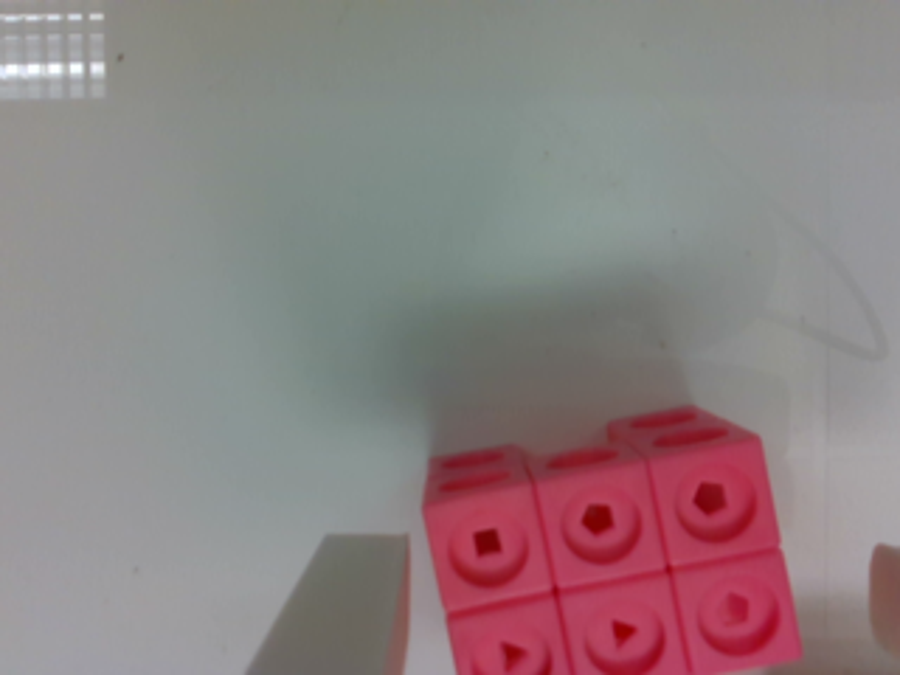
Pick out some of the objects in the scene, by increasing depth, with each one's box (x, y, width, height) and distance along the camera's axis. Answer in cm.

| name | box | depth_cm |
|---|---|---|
| pink plastic cube | [447, 593, 124, 82] | 14.6 |
| pink plastic cube | [610, 408, 169, 157] | 14.7 |
| pink plastic cube | [422, 464, 129, 149] | 14.7 |
| pink plastic cube | [560, 574, 129, 101] | 14.8 |
| pink plastic cube | [529, 442, 138, 146] | 14.8 |
| pink plastic cube | [672, 551, 130, 124] | 15.1 |
| pink plastic cube | [428, 444, 98, 34] | 17.3 |

